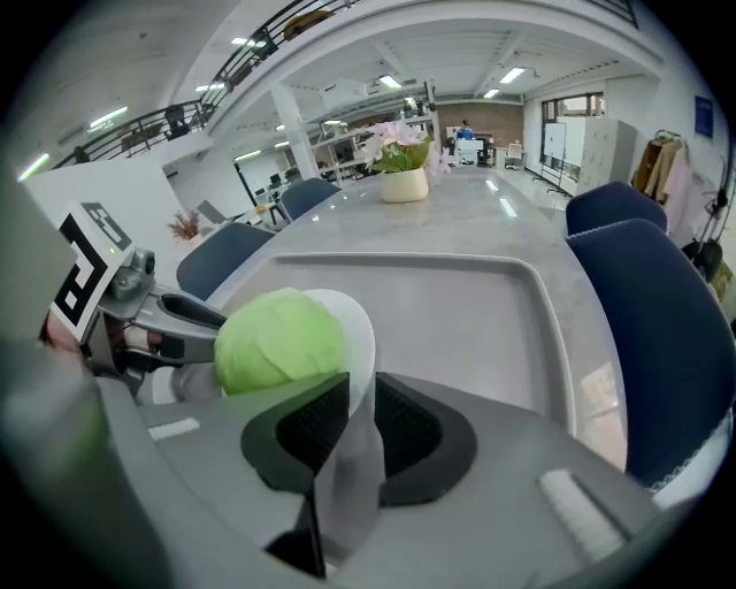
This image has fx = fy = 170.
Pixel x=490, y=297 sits 5.9 in from the camera.
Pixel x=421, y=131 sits 11.9 in from the camera.
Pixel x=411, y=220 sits 13.0 in from the camera.
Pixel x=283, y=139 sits 155.6 in from the camera.
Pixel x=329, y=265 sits 10.1 in from the camera.
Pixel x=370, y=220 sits 14.9 in from the camera.
